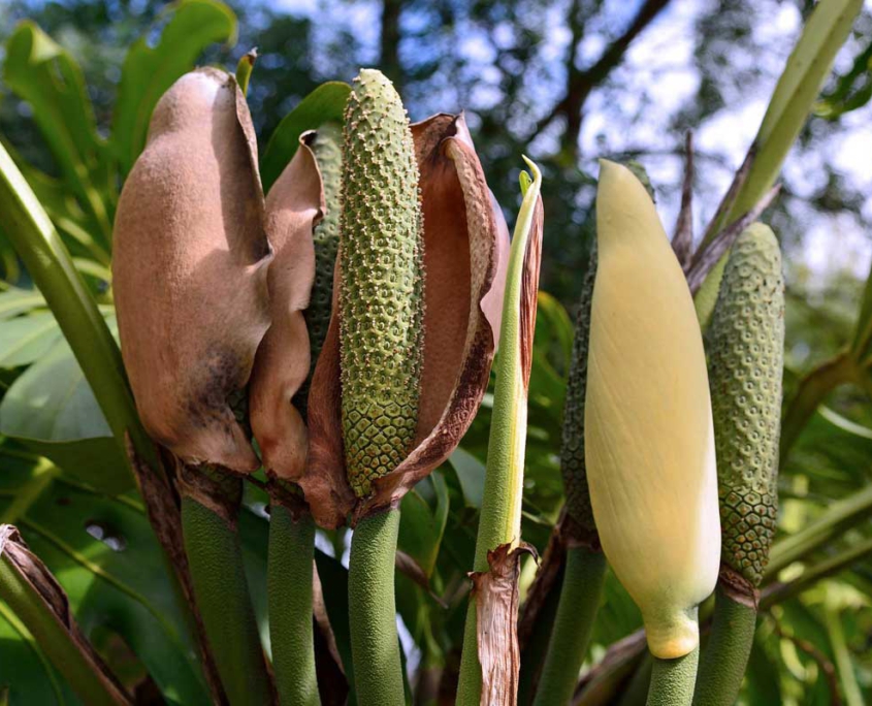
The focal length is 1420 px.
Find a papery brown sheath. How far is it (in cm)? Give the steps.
Position in the image: (446, 330)
Opposite edges: (353, 522), (464, 123)
Apparent size = √((464 − 353)² + (522 − 123)²) = 414 px
Actual size ≈ 20.1 cm
Depth = focal length × actual size / apparent size = 1420 × 20.1 / 414 = 68.9 cm
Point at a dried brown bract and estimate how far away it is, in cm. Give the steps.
Position in the image: (193, 269)
Opposite edges: (190, 461), (196, 71)
Apparent size = √((196 − 190)² + (461 − 71)²) = 390 px
Actual size ≈ 18.9 cm
Depth = focal length × actual size / apparent size = 1420 × 18.9 / 390 = 68.8 cm
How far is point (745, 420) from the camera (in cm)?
69.8
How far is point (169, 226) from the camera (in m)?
0.692
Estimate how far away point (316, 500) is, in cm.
66.9
